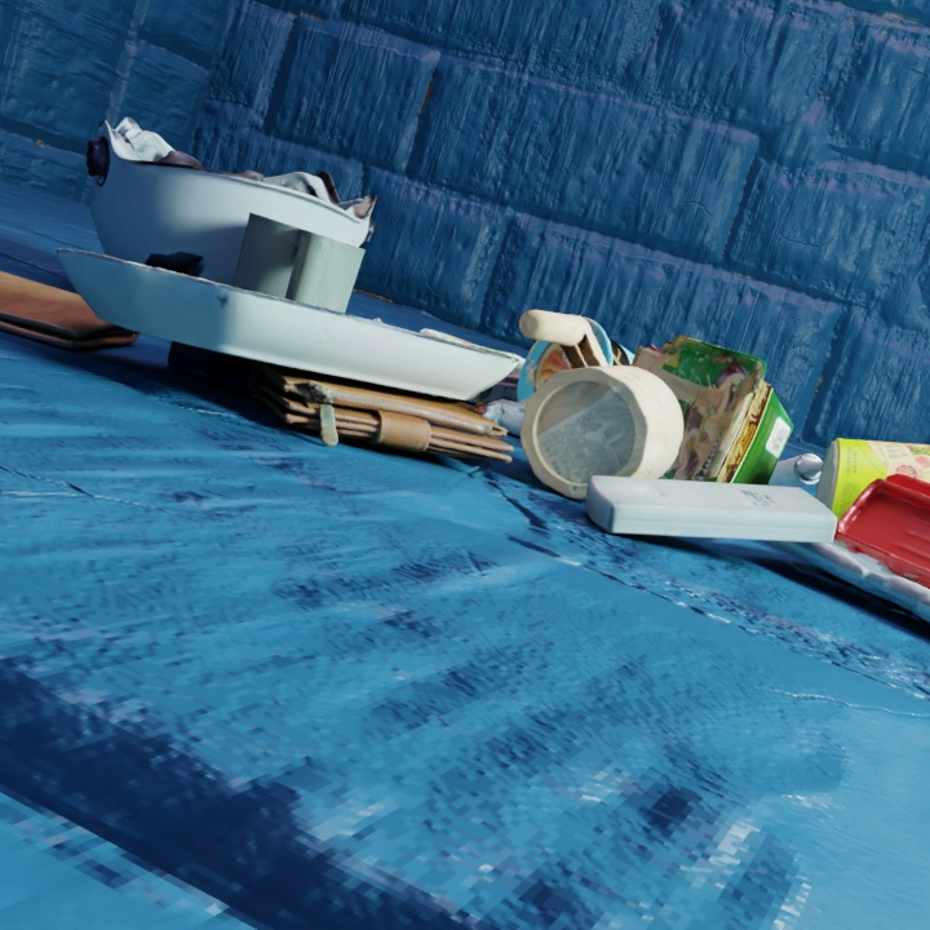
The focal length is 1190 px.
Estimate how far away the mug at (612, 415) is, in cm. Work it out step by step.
Opposite edges: (578, 315), (578, 499)
Actual span ≈ 11.5 cm
Apparent span = 499 − 315 = 184 px
Distance = focal length × actual span ÷ apparent span = 1190 × 11.5 ÷ 184 = 74.4 cm
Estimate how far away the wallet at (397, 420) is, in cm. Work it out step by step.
Opposite edges: (257, 395), (512, 447)
Actual span ≈ 14.7 cm
Apparent span = √((512 − 257)² + (447 − 395)²) = 260 px
Distance = focal length × actual span ÷ apparent span = 1190 × 14.7 ÷ 260 = 67.3 cm
